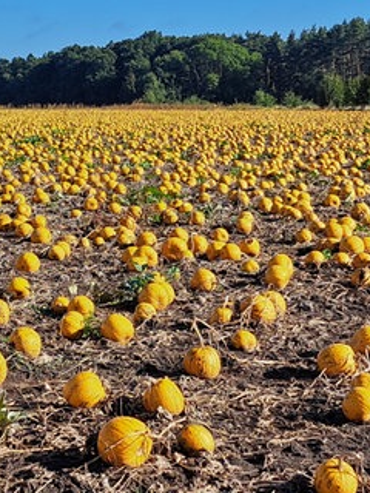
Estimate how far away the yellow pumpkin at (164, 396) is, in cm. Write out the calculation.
Edges: (143, 397), (185, 397)
Physical size ≈ 22.5 cm
Size in the image = 185 − 143 = 42 px
Focal length ≈ 770 px
Depth = focal length × physical size ÷ size in the image = 770 × 22.5 ÷ 42 = 412.5 cm
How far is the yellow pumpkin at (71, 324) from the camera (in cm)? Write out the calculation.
Edges: (72, 310), (72, 338)
Physical size ≈ 19.6 cm
Size in the image = 338 − 310 = 28 px
Depth = focal length × physical size ÷ size in the image = 770 × 19.6 ÷ 28 = 539.0 cm
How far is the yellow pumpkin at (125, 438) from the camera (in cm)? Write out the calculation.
Edges: (96, 442), (153, 442)
Physical size ≈ 26.8 cm
Size in the image = 153 − 96 = 57 px
Depth = focal length × physical size ÷ size in the image = 770 × 26.8 ÷ 57 = 362.0 cm
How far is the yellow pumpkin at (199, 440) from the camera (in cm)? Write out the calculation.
Edges: (177, 440), (215, 440)
Physical size ≈ 18.6 cm
Size in the image = 215 − 177 = 38 px
Depth = focal length × physical size ÷ size in the image = 770 × 18.6 ÷ 38 = 376.9 cm
